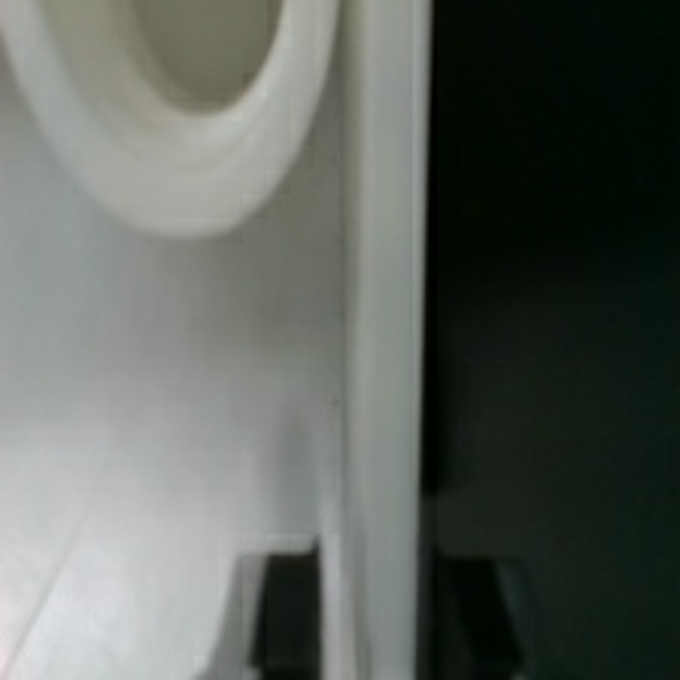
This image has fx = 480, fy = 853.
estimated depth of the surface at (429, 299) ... 0.088 m
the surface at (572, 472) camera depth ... 0.098 m
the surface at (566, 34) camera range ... 0.081 m
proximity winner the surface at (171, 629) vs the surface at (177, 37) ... The surface at (177, 37)
